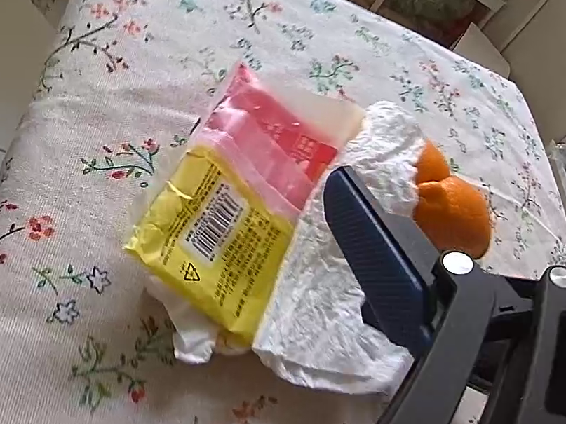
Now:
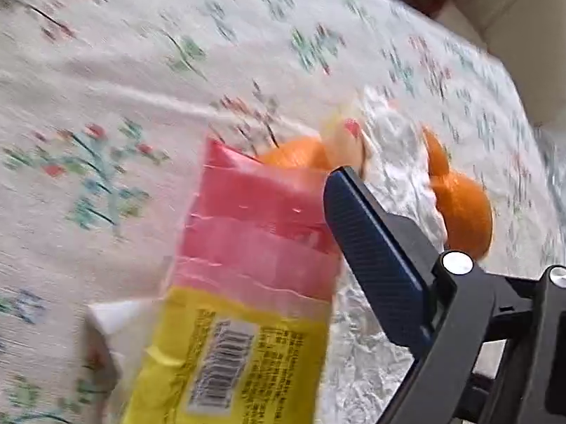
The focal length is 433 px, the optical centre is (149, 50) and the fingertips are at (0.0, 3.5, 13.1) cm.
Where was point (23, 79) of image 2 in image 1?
[91, 103]
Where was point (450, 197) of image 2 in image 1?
[445, 196]
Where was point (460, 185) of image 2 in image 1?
[456, 185]
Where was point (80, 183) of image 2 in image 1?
[138, 184]
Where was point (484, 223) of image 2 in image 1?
[480, 220]
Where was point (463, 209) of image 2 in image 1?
[459, 207]
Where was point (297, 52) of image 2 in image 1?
[315, 78]
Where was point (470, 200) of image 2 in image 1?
[465, 199]
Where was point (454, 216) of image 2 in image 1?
[450, 214]
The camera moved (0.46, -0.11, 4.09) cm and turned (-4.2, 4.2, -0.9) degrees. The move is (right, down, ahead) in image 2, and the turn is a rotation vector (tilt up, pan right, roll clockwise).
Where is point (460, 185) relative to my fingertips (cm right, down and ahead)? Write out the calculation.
Match in image 1: (456, 185)
Lens distortion: large, but it has little effect on this depth
Corrected for the turn = (456, 185) rotated by (4.2, -4.2, 0.9) degrees = (404, 150)
Disparity in x = 404 - 460 = -56 px
Pixels from centre = 404 - 149 = 255 px
Depth = (focal length · move right - pixels from centre · move ahead) / disparity = (433 · 0.46 - 255 · 4.09) / (-56) = (199.18 - 1042.95) / (-56) = -843.77 / (-56) = 15.1 cm
Right of the camera ≈ 14.0 cm
Down from the camera ≈ 6.0 cm
Offset = (right, down, depth) - fingertips = (14.0, 6.0, 15.1) - (0.0, 3.5, 13.1) = (14.0, 2.5, 2.0) cm
Between the fingers? no
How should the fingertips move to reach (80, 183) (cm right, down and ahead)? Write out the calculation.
Match in image 1: (138, 184)
Lens distortion: small
Corrected for the turn = (138, 184) rotated by (4.2, -4.2, 0.9) degrees = (105, 150)
Disparity in y = 150 - 183 = -33 px
Pixels from centre = 150 - 50 = 100 px
Depth = (focal length · move down - pixels from centre · move ahead) / disparity = (433 · (-0.11) - 100 · 4.09) / (-33) = (-47.63 - 409) / (-33) = -456.63 / (-33) = 13.8 cm
Right of the camera ≈ -2.3 cm
Down from the camera ≈ 4.4 cm
Offset = (right, down, depth) - fingertips = (-2.3, 4.4, 13.8) - (0.0, 3.5, 13.1) = (-2.3, 0.9, 0.7) cm
Between the fingers? maybe
